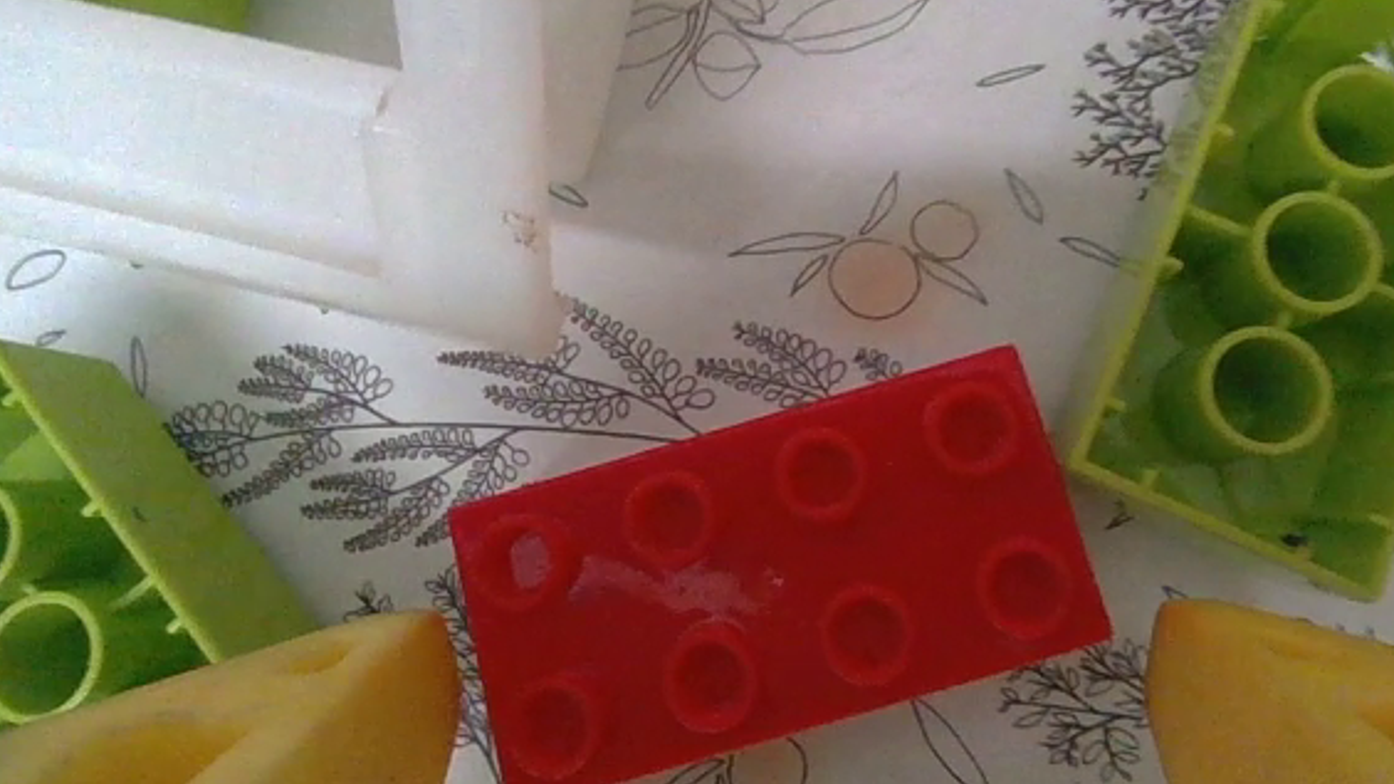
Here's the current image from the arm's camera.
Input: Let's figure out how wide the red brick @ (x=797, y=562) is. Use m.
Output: 0.027
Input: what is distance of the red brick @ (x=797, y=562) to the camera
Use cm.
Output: 8.7
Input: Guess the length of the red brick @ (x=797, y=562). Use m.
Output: 0.055
